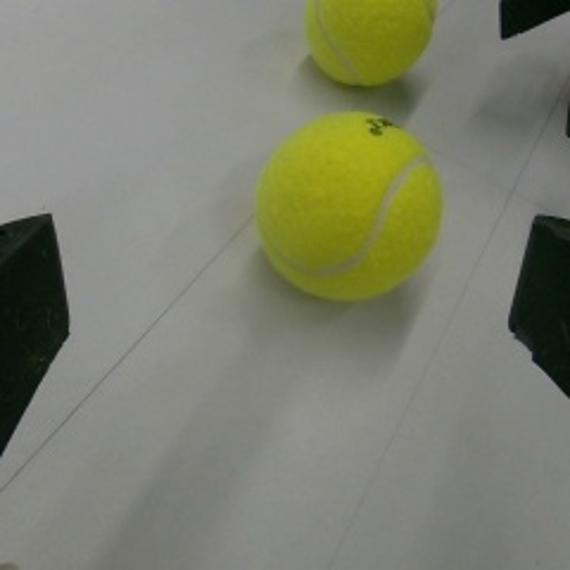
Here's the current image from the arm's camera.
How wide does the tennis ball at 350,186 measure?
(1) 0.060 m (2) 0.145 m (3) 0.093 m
(1)
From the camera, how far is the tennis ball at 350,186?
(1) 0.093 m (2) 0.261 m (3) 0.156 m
(3)
